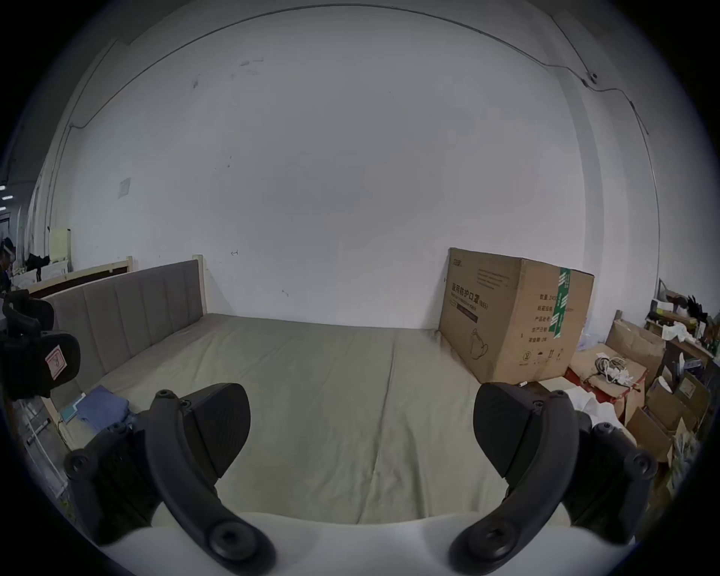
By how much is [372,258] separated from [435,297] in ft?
1.431

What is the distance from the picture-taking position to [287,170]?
102.1 cm

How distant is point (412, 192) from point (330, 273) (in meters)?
0.636

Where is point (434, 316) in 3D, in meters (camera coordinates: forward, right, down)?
(1.225, 0.444, 0.169)

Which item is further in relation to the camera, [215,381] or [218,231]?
[218,231]

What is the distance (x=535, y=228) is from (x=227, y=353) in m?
1.910

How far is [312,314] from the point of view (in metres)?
1.201

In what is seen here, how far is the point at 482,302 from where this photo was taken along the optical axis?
0.784 meters

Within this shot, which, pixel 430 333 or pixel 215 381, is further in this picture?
pixel 430 333

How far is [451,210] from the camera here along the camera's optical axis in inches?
42.76

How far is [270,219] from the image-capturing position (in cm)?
107.8

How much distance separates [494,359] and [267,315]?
1.180m

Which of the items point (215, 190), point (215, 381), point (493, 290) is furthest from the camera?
point (215, 190)

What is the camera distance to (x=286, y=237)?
1.105 m

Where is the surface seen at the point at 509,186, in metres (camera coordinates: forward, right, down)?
(1.040, 0.950, -0.646)

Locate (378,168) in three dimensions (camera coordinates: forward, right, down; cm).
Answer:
(103.5, 10.0, -64.7)

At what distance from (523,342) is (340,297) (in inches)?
36.22

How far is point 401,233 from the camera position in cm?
111.8

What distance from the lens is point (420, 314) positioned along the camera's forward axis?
48.01 inches

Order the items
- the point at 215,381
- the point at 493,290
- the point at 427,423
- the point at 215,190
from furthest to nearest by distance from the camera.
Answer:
the point at 215,190, the point at 493,290, the point at 215,381, the point at 427,423

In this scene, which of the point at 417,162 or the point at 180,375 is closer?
the point at 180,375

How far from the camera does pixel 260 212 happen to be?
1.067 meters

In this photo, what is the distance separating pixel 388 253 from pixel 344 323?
1.524 feet
